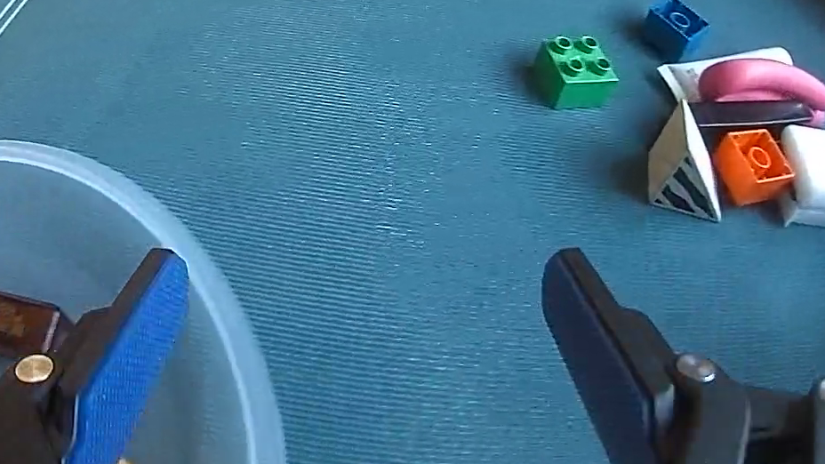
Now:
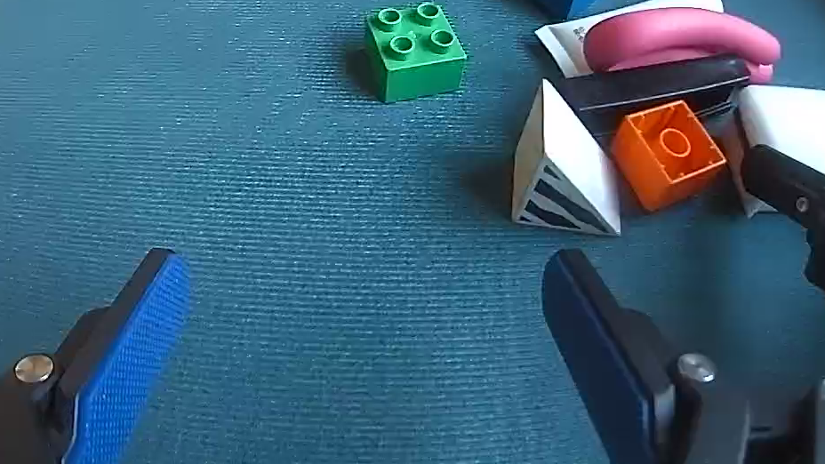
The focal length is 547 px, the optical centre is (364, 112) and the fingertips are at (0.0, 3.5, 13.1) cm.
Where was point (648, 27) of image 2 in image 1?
[747, 71]
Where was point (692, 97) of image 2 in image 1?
[771, 127]
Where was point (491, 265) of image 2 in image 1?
[639, 235]
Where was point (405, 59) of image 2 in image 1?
[576, 76]
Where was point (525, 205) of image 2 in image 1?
[662, 190]
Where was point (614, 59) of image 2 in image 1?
[721, 92]
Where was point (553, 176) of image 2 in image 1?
[690, 167]
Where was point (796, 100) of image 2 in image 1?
out of view
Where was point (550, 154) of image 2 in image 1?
[691, 151]
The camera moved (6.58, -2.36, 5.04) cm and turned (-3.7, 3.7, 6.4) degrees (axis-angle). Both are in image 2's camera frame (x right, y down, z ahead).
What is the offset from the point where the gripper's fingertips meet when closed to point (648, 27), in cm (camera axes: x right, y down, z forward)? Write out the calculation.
Same point in image 1: (747, 71)
Lens distortion: too large to triangulate
Depth by eye ≈ 17.8 cm
Right of the camera ≈ 10.3 cm
Down from the camera ≈ -3.1 cm
Offset = (right, down, depth) - fingertips = (10.3, -3.1, 17.8) - (0.0, 3.5, 13.1) = (10.3, -6.6, 4.7) cm
If I closed now, would that point be between the fingertips? no
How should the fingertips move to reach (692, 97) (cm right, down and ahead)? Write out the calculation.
Same point in image 1: (771, 127)
Lens distortion: too large to triangulate
Depth by eye ≈ 18.5 cm
Right of the camera ≈ 12.8 cm
Down from the camera ≈ -0.6 cm
Offset = (right, down, depth) - fingertips = (12.8, -0.6, 18.5) - (0.0, 3.5, 13.1) = (12.8, -4.1, 5.4) cm
If I closed now, would that point be between the fingertips? no
